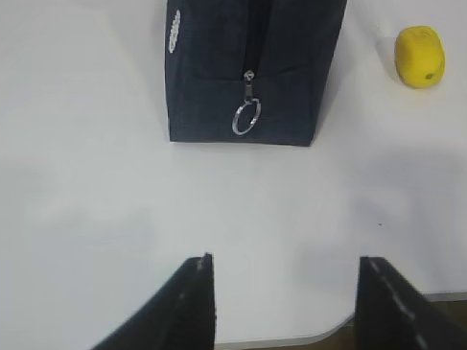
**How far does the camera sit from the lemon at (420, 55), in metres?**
0.469 metres

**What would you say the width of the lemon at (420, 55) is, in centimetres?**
4.9 centimetres

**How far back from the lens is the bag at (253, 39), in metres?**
0.320 metres

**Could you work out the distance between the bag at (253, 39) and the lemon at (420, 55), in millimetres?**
218 millimetres

